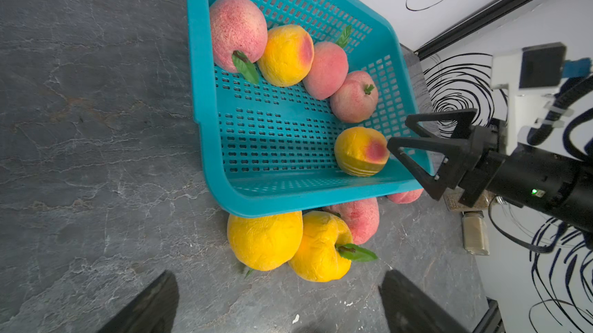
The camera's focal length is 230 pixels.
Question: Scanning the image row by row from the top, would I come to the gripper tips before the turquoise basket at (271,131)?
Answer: No.

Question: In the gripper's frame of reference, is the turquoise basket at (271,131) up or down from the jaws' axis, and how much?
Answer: 33 millimetres down.

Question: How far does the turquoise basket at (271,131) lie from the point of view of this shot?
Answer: ~315 millimetres.

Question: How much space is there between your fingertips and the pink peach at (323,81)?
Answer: ~285 millimetres.

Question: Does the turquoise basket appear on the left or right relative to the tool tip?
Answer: Left.

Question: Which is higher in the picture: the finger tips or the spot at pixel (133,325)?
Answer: The finger tips.

